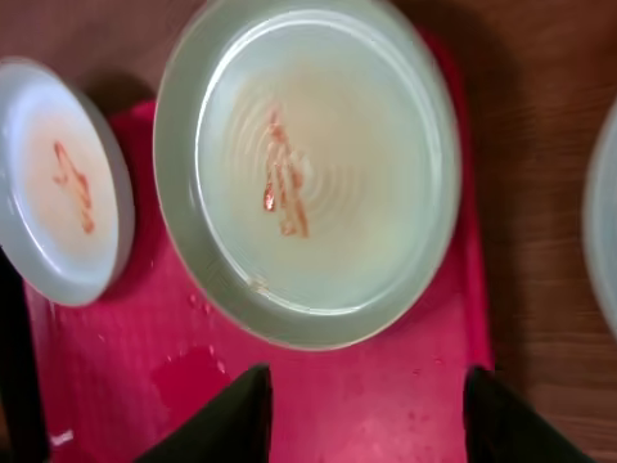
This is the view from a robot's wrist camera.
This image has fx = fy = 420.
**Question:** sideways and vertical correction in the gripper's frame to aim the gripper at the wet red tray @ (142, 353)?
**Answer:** left by 0.171 metres; down by 0.143 metres

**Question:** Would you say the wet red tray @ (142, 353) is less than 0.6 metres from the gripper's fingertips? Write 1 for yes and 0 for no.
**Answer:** 1

